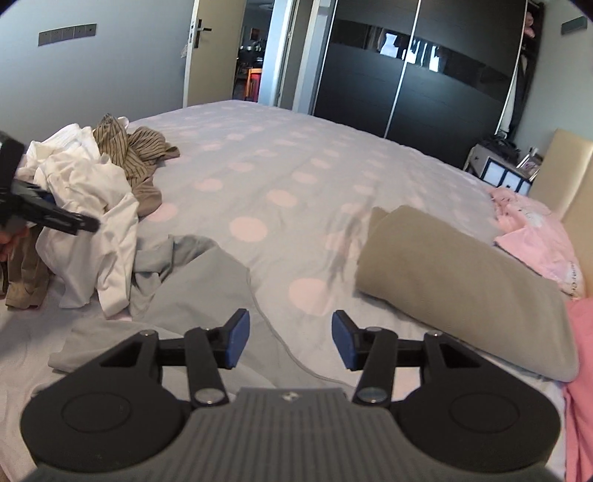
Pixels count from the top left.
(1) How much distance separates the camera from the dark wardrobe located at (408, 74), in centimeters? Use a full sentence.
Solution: The dark wardrobe located at (408, 74) lies at roughly 178.7 cm from the camera.
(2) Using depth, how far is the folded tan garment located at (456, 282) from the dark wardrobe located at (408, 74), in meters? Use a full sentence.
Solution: Measured point to point, the folded tan garment located at (456, 282) and the dark wardrobe located at (408, 74) are 2.137 m apart.
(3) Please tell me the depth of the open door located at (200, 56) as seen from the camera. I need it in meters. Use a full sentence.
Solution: The open door located at (200, 56) lies at roughly 1.767 m from the camera.
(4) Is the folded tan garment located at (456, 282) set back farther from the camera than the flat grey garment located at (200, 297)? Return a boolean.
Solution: true
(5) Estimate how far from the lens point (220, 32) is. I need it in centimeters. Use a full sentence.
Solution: Seen from the camera, point (220, 32) lies at a depth of 181.7 cm.
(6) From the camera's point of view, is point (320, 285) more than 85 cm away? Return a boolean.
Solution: false
